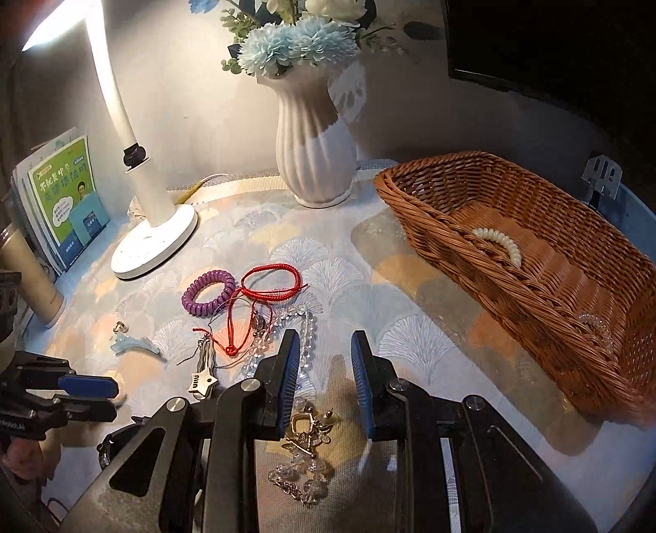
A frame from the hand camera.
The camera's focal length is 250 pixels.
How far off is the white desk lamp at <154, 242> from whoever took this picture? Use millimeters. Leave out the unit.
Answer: 285
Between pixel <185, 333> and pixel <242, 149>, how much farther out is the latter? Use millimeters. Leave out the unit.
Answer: 175
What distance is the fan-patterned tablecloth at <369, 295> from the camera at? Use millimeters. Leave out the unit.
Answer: 194
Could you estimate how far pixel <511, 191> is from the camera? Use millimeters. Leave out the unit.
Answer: 221
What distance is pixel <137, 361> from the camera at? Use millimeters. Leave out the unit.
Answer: 170
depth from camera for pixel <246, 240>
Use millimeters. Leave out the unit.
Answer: 274
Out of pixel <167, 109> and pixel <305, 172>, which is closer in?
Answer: pixel <305, 172>
